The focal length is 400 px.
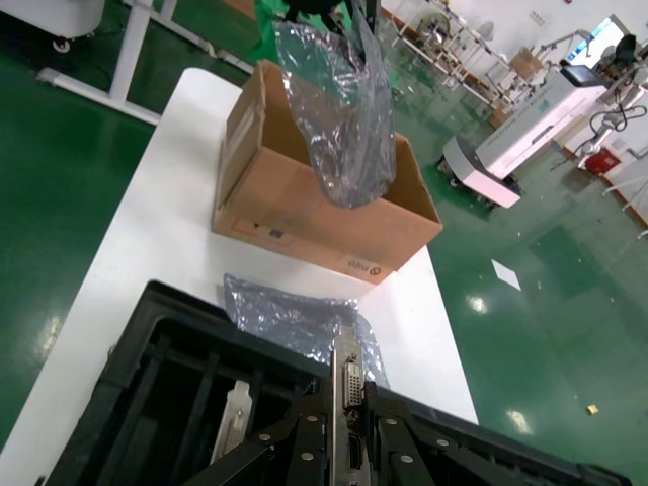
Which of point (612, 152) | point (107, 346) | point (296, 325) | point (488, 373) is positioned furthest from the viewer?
point (612, 152)

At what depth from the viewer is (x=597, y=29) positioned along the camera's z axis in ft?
20.524

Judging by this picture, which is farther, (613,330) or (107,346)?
(613,330)

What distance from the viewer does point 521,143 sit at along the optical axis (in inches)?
118.93

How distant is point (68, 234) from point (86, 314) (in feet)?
3.157

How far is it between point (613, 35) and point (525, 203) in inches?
166.95

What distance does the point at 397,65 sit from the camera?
16.262ft

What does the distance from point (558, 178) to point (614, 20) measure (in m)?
2.657

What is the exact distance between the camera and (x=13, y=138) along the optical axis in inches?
50.93

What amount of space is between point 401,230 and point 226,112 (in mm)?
436

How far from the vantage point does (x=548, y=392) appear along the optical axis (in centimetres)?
224.4

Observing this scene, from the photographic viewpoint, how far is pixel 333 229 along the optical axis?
0.590 m

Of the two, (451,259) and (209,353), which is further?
(451,259)

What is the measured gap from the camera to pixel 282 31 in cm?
35.4

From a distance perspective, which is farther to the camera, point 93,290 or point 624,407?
point 624,407

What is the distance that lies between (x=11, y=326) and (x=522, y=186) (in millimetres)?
4980

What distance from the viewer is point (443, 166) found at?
11.227 ft

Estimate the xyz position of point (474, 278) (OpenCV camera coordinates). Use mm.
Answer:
(962, 216, 2572)

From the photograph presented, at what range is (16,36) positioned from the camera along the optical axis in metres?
1.570

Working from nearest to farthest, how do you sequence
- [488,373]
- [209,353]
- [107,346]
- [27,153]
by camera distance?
1. [209,353]
2. [107,346]
3. [27,153]
4. [488,373]

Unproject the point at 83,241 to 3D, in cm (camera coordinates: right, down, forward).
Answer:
(-75.0, -1.3, 121.6)

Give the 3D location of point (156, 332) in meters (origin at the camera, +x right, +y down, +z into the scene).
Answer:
(-0.128, 0.066, 0.299)

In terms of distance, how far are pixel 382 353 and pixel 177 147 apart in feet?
1.526
